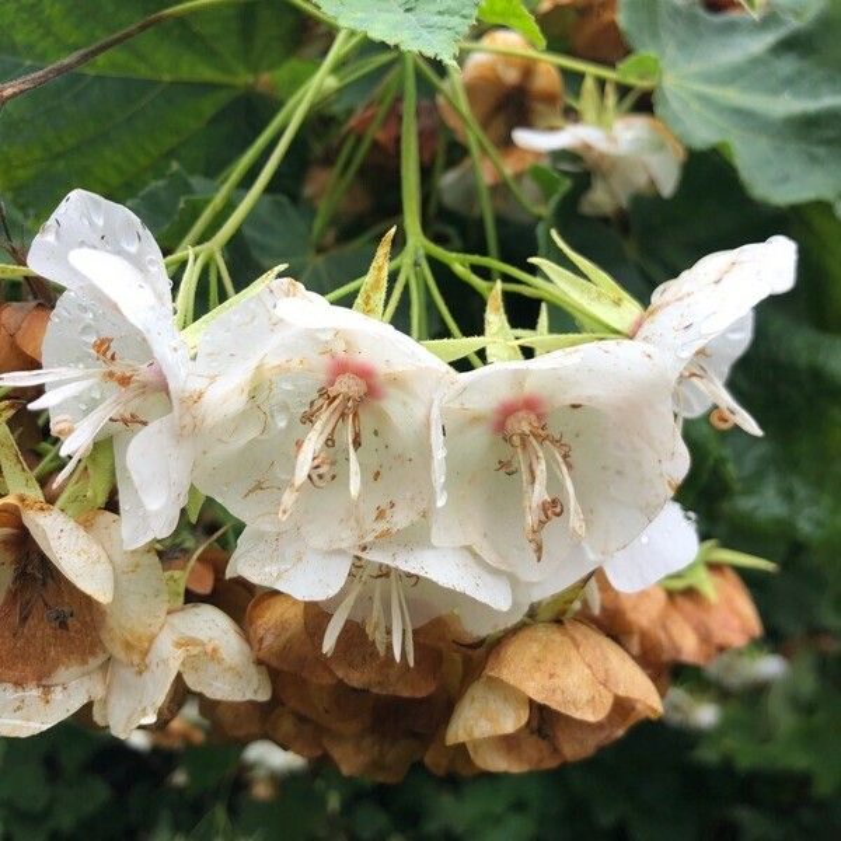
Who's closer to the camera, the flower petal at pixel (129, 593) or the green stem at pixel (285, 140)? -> flower petal
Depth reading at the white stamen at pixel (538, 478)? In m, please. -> 0.230
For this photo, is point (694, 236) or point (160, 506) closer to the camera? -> point (160, 506)
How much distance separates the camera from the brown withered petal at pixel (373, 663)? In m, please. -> 0.245
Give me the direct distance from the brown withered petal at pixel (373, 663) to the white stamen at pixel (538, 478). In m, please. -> 0.034
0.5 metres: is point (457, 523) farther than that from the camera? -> No
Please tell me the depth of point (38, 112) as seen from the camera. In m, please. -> 0.291
